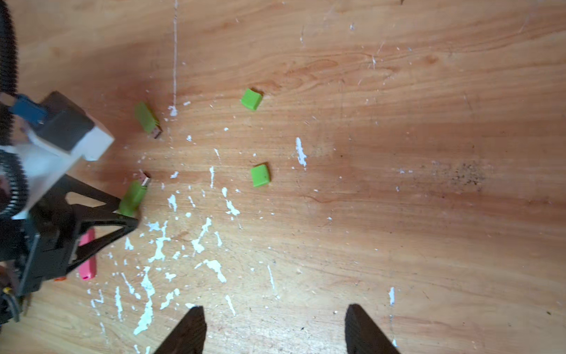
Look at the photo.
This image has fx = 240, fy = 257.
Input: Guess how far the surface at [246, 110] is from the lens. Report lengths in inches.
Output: ~10.3 inches
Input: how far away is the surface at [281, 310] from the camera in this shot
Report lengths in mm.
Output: ~215 millimeters
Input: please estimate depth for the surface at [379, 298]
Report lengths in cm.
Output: ~19.3 centimeters
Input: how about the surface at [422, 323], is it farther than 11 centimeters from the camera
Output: yes
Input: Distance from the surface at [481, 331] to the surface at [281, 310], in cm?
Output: ~15.2 centimeters
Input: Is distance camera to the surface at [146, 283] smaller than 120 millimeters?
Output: no
